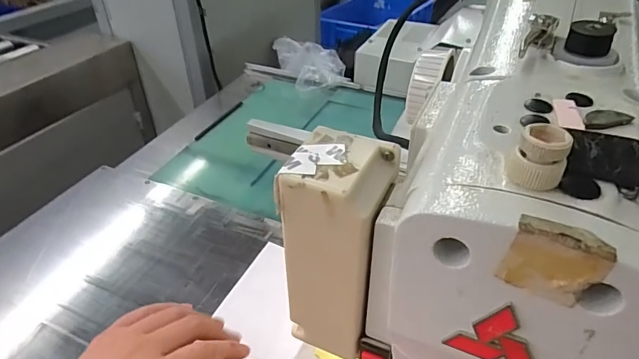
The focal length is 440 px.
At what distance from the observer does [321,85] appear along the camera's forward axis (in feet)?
2.482

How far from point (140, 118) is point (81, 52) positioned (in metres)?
0.193

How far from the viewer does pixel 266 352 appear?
39.1 centimetres

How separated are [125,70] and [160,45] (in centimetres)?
12.2

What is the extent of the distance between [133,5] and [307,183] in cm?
102.5

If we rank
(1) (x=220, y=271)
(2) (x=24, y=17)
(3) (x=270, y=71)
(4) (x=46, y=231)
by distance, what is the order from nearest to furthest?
(1) (x=220, y=271), (4) (x=46, y=231), (3) (x=270, y=71), (2) (x=24, y=17)

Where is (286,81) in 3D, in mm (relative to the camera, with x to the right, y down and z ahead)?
(-61, -182, 813)

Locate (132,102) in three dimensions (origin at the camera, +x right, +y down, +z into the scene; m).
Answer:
(-0.452, -0.186, 1.059)

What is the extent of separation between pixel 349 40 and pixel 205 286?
59.7 centimetres

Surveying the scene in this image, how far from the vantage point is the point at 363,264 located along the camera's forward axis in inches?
8.05

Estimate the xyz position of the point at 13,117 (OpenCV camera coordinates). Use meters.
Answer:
(-0.624, -0.126, 0.891)

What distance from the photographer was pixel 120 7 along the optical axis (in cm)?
100.8

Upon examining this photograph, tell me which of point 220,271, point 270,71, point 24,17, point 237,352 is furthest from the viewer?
point 24,17

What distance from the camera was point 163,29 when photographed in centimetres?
108.0

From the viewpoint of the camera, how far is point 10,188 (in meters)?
0.904

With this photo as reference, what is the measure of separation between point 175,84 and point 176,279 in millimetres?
786

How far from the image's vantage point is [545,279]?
15.4 centimetres

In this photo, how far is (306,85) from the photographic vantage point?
30.76 inches

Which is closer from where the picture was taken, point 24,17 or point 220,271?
point 220,271

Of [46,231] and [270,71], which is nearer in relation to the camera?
[46,231]

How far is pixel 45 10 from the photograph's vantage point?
3.990ft

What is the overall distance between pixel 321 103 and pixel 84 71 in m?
0.577

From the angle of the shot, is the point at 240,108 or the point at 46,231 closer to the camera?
the point at 46,231
